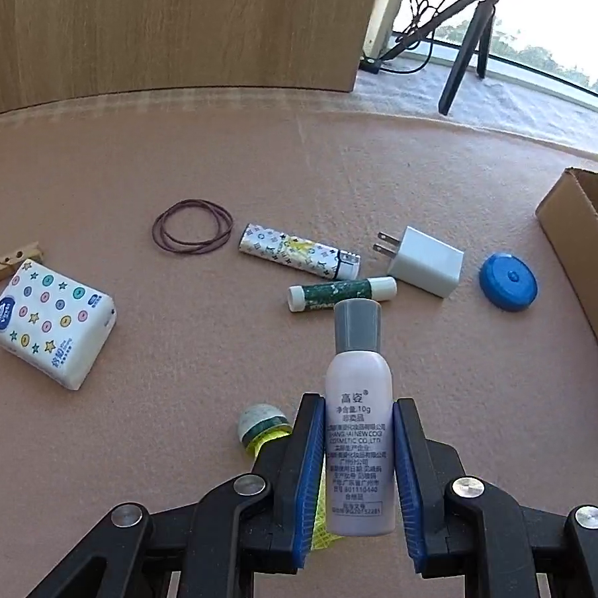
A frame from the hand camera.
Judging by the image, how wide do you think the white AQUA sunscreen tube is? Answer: The white AQUA sunscreen tube has a width of 0.7 inches.
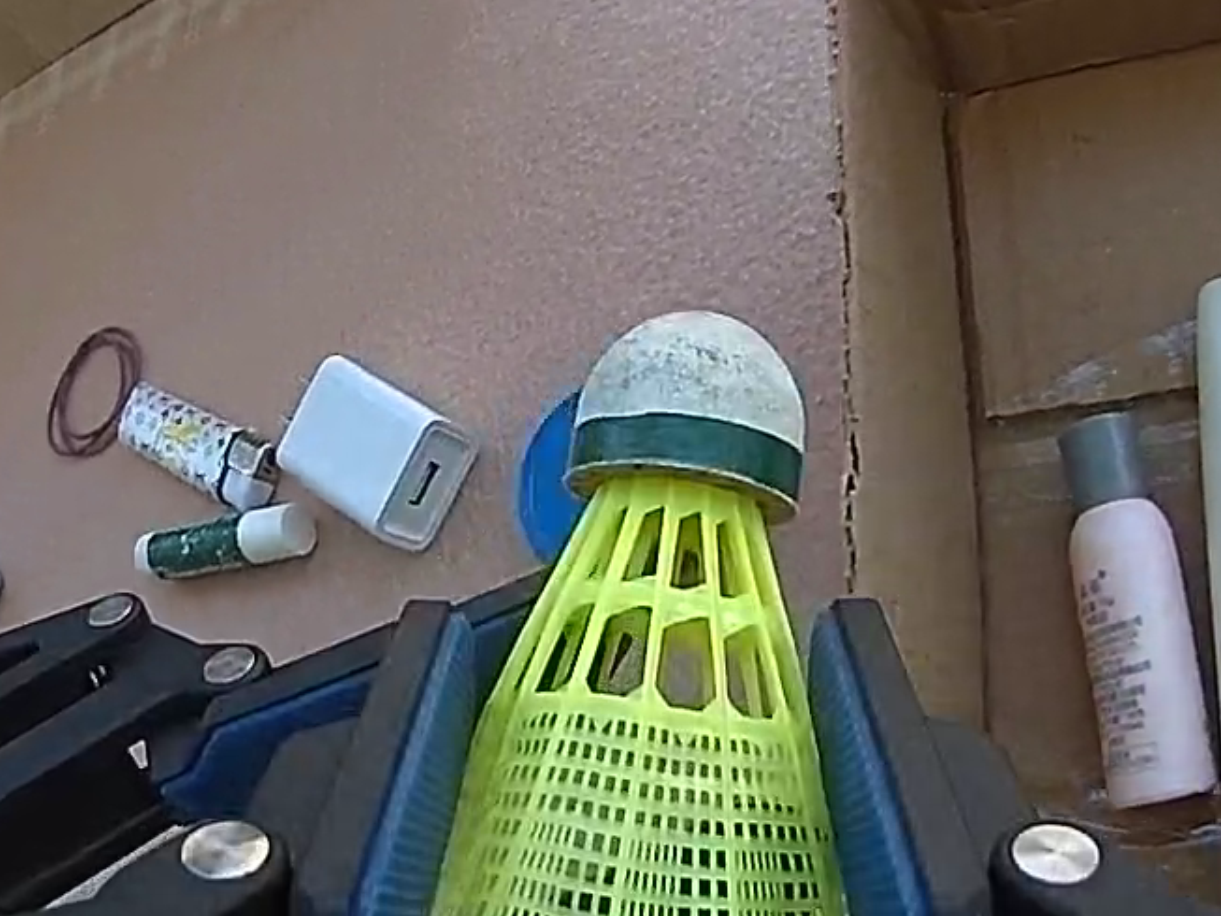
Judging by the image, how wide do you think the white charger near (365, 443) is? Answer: The white charger near (365, 443) has a width of 1.4 inches.
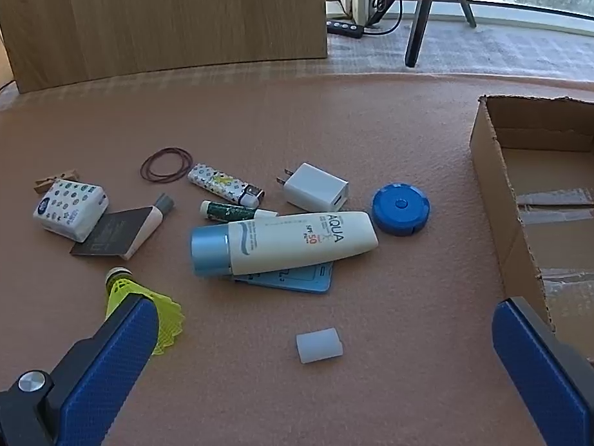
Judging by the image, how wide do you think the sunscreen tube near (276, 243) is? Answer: The sunscreen tube near (276, 243) has a width of 1.6 inches.
